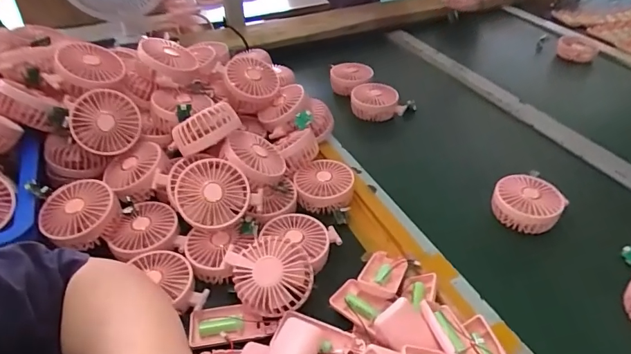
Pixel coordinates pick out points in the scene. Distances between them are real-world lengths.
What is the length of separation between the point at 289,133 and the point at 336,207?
147mm

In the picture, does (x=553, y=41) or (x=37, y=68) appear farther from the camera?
(x=553, y=41)

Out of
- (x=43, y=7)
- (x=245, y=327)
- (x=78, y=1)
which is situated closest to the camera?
(x=245, y=327)

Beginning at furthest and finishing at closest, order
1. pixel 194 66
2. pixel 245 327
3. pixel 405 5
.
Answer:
pixel 405 5 → pixel 194 66 → pixel 245 327

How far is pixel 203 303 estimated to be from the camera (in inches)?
19.55

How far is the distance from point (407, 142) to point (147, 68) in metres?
0.546

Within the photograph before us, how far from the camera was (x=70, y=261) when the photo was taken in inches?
13.06

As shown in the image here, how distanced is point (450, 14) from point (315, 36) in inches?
14.77

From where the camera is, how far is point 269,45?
102.4 centimetres

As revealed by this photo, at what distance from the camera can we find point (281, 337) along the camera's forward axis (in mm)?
448

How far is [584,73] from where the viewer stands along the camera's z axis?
1.025 meters

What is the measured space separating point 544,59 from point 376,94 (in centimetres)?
55.8

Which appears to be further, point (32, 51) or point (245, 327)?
point (32, 51)

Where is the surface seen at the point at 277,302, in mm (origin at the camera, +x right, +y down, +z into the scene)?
(-41, 136, 467)

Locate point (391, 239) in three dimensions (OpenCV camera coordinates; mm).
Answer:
(105, 86, 594)

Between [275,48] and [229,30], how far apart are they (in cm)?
11.8

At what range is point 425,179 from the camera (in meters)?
0.956

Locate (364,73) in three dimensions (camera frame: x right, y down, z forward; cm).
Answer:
(10.0, -20.9, 87.2)

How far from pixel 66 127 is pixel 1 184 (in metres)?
0.110

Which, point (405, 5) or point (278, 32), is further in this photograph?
point (405, 5)

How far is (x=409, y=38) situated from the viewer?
44.11 inches

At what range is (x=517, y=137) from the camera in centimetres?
83.6

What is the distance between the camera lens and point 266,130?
2.291ft
